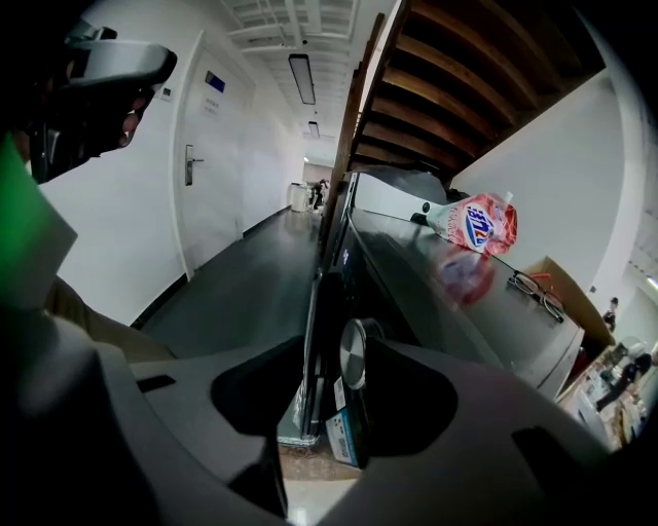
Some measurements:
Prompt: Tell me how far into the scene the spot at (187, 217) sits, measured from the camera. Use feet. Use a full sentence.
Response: The spot at (187, 217) is at a depth of 3.4 feet.

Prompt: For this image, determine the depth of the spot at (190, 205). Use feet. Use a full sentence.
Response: From where the picture was taken, the spot at (190, 205) is about 3.4 feet away.

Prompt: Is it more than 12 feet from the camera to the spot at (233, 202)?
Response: no

